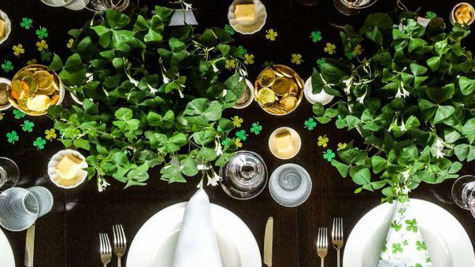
how far away is the small white bowl at (x=57, y=175) from the camera in this shot
No need to be exact. Say it as you would aloud.
Answer:
One hundred thirty-two centimetres
By how much does the camera's distance to the silver fork at (x=338, y=246) exceed its distance to the spot at pixel (x=353, y=158)? No need to be exact. Say it as you would aloud.
Answer:
Twenty-one centimetres
Estimate how far from the lens the spot at pixel (x=109, y=236) is. No need to be exact. Say it as you would aloud.
Answer:
One hundred thirty-five centimetres
Please compute the straight-line distance between the small white bowl at (x=57, y=175) and the silver fork at (x=338, y=246). No need to be exact. Say it as you would aloud.
Answer:
Sixty-one centimetres
